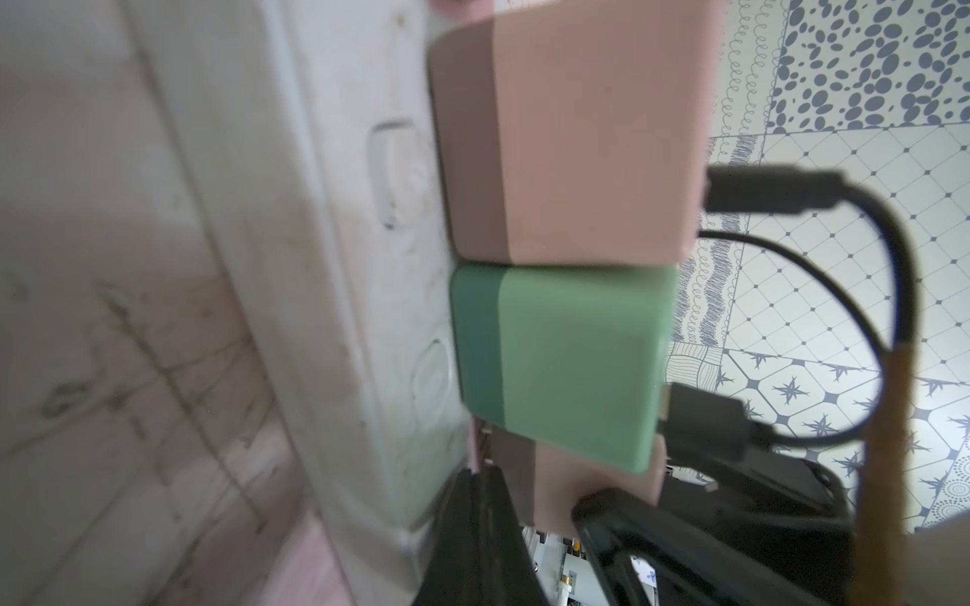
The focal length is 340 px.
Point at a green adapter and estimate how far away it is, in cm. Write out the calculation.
Position in the image: (561, 333)
Edges: (459, 367), (664, 370)
Span in the image = √((664 - 459)² + (370 - 367)²) = 205 px
Physical span ≈ 4.4 cm
Distance from the camera = focal length × physical span / span in the image = 340 × 4.4 / 205 = 7.3 cm
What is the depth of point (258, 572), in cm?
7.6
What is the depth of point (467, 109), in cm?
6.1
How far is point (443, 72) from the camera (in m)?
0.06
